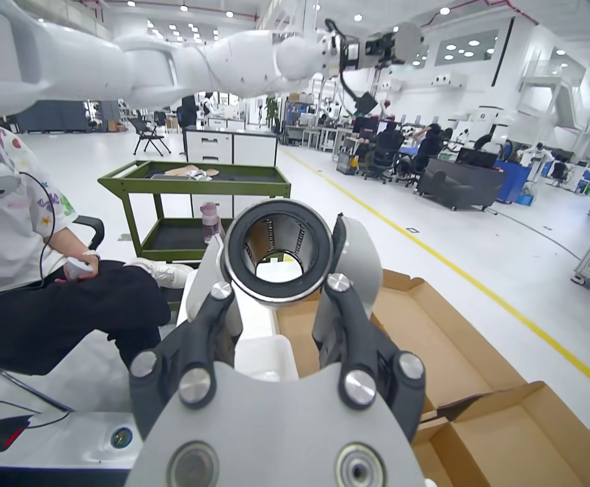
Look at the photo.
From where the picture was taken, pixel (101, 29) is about 4.7 meters away.
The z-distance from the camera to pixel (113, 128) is 5.1 meters.
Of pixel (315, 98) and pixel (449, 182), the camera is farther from pixel (315, 98).
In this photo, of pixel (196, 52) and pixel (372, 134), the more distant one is pixel (372, 134).
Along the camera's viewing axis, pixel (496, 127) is 2.6 meters out.
